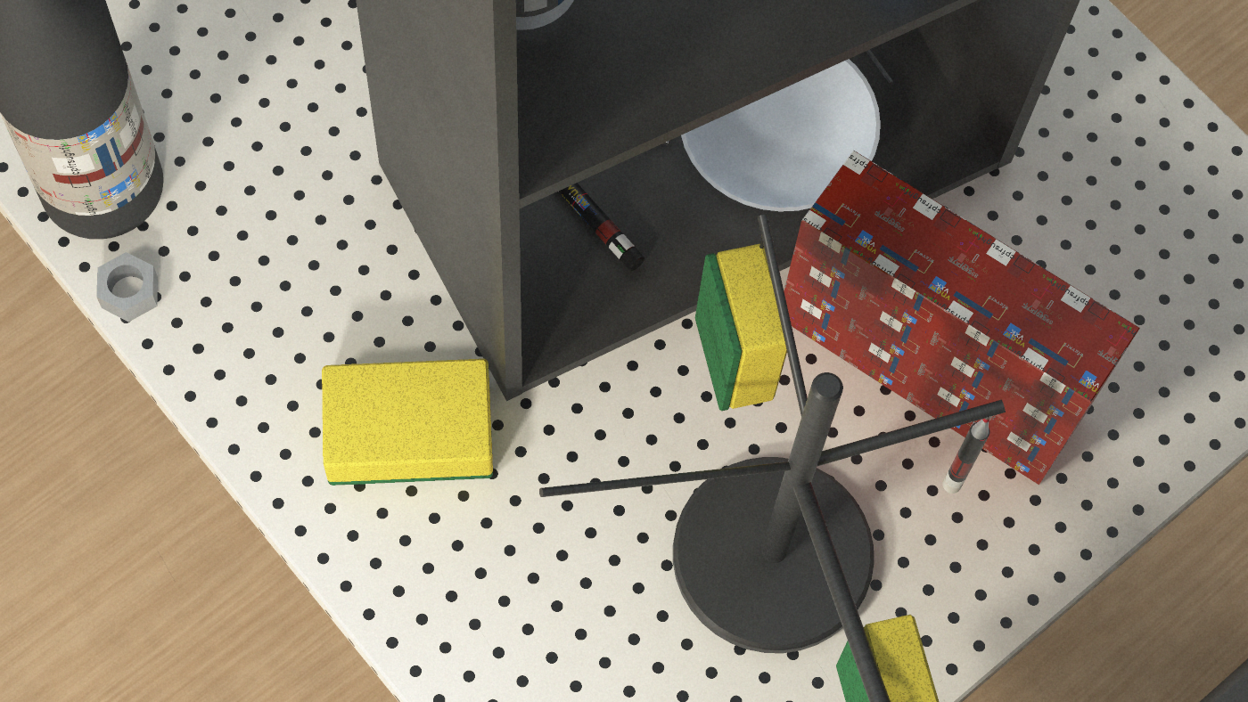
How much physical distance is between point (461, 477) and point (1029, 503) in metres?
0.389

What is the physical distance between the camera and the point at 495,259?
4.629 feet

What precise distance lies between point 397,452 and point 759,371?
0.951 feet

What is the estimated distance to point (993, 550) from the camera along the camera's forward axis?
5.205 feet

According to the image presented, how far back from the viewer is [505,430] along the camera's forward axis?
1.606 m

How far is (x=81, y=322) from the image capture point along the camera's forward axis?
229.0 cm

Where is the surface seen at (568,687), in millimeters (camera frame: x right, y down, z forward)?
(-37, 222, 1541)

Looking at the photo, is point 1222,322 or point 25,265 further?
point 25,265

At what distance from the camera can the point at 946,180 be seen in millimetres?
1675

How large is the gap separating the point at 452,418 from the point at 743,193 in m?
0.266

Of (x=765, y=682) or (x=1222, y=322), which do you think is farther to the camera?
(x=1222, y=322)

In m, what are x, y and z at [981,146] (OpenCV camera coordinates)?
(0.258, -0.148, 1.687)

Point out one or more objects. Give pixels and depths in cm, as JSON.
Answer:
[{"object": "marker", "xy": [966, 456], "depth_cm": 145.8}]

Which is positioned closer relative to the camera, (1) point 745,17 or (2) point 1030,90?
(1) point 745,17

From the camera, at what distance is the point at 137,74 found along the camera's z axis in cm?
169.8

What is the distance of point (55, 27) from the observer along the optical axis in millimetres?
1415

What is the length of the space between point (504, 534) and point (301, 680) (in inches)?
25.67

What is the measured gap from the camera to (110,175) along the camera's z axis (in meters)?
1.570
